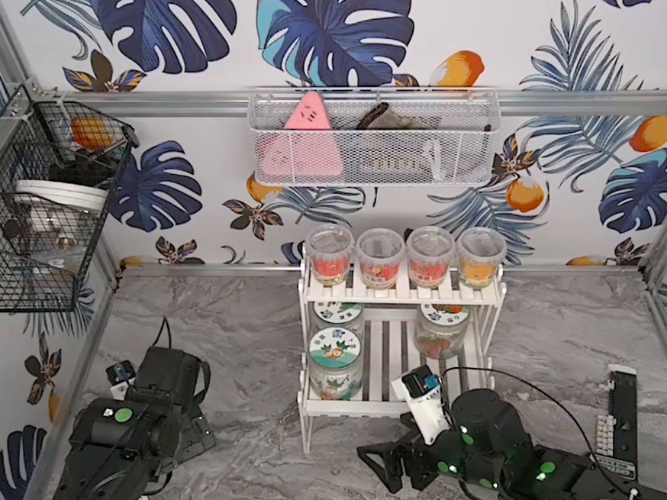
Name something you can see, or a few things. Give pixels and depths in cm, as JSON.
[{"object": "green lid seed jar", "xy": [327, 314], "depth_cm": 88.0}, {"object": "clear seed container", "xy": [380, 251], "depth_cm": 79.2}, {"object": "clear seed container", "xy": [329, 247], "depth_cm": 79.6}]
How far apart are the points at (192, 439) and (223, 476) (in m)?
0.246
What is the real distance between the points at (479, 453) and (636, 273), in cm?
84.9
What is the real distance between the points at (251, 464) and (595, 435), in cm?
59.3
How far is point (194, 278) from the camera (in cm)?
123.1
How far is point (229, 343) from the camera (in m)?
1.127
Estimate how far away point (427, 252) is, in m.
0.785
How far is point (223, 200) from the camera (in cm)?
115.3
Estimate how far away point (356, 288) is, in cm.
83.3
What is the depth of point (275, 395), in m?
1.048
